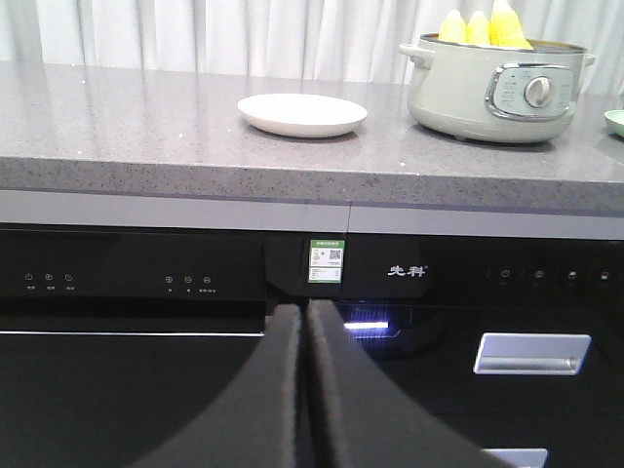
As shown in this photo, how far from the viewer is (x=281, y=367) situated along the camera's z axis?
0.286 ft

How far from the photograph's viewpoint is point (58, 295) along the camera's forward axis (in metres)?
0.627

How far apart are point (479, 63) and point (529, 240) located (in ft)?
0.778

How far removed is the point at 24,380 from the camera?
674 millimetres

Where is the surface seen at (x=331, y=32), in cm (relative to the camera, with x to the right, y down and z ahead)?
(6.6, -40.7, 108.3)

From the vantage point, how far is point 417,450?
42mm

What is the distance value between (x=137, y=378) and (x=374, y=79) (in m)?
0.835

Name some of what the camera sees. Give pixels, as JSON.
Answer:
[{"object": "corn", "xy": [484, 26]}]

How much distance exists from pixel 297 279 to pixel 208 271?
11.7 cm

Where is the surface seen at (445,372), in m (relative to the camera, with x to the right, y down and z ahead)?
(0.209, 0.230, 0.710)

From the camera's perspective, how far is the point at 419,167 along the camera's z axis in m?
0.593

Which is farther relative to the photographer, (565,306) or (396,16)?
(396,16)

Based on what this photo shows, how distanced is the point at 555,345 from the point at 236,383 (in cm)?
74.0

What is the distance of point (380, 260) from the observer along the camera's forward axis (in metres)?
0.637

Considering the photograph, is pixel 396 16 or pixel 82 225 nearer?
pixel 82 225

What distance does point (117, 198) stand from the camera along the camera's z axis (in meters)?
0.574

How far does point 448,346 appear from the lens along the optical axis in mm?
684

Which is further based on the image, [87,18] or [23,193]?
[87,18]
